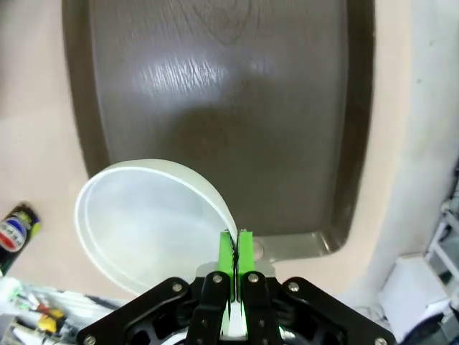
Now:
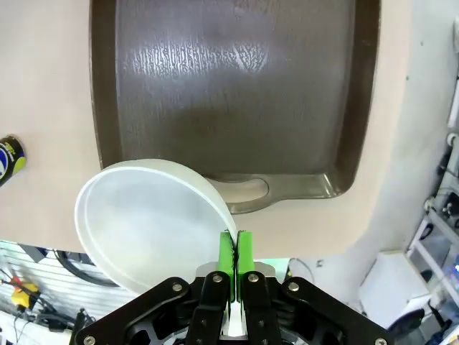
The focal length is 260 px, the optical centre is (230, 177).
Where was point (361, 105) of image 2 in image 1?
[352, 168]
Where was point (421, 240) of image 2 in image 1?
[439, 242]
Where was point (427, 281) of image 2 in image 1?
[445, 284]
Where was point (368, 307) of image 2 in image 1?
[388, 312]
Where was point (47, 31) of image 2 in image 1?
[40, 113]
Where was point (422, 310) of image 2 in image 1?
[442, 313]
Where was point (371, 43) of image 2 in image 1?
[363, 104]
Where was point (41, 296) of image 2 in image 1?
[66, 321]
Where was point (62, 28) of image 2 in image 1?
[52, 110]
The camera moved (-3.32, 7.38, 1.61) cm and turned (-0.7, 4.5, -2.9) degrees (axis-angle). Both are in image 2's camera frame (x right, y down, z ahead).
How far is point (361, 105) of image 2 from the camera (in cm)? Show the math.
In image 1: (352, 168)
Lens distortion: too large to triangulate
Estimated depth ≈ 25.8 cm
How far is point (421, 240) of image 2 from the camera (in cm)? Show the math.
In image 1: (439, 242)
Lens distortion: too large to triangulate
Estimated depth ≈ 174.8 cm
